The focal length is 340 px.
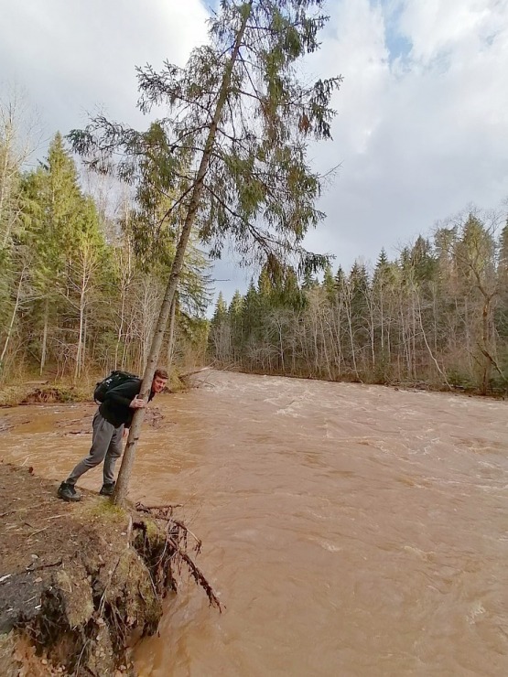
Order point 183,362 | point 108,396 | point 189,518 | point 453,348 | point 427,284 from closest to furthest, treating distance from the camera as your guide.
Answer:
1. point 108,396
2. point 189,518
3. point 183,362
4. point 453,348
5. point 427,284

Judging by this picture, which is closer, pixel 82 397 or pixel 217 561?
pixel 217 561

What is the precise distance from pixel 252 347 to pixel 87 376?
34.1m

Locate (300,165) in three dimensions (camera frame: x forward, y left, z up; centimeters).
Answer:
(438, -60, 224)

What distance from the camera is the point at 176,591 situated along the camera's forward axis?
10.7ft

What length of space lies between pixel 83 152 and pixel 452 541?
6.75 metres

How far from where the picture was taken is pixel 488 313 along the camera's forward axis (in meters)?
21.0

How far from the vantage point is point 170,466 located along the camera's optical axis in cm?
715

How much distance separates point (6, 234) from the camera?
14391 millimetres

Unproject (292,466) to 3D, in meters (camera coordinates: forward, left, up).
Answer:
(7.12, -0.81, -2.69)

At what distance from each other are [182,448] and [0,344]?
12.6m

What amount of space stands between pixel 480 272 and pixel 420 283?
621 inches

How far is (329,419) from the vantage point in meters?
12.2

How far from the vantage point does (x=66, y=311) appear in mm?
20578

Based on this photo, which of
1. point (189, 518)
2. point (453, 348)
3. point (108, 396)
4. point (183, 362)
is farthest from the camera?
point (453, 348)

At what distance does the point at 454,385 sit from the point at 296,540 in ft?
68.2

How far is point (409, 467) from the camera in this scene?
7191 mm

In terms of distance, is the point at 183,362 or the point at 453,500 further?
the point at 183,362

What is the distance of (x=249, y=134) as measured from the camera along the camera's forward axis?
4.50 meters

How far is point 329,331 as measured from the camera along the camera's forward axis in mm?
36250

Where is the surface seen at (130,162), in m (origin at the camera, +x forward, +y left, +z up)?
(4.21, 1.54, 2.19)

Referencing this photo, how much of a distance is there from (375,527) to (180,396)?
535 inches

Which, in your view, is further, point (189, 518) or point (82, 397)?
point (82, 397)
